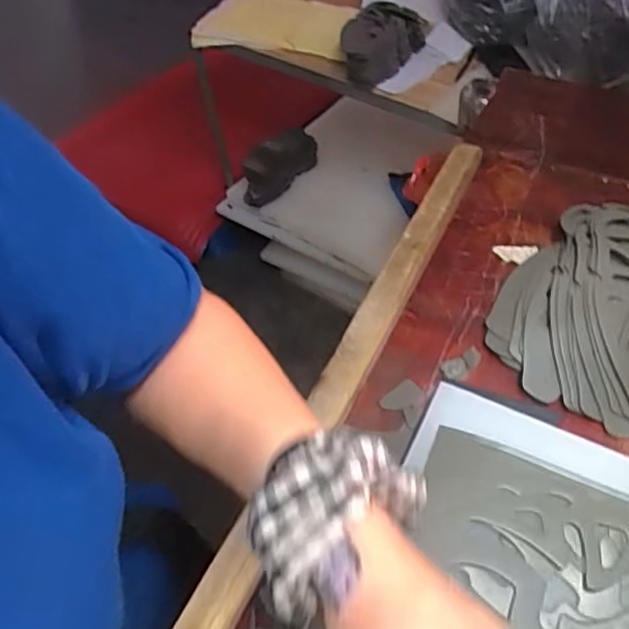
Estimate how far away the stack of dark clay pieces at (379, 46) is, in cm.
122.3
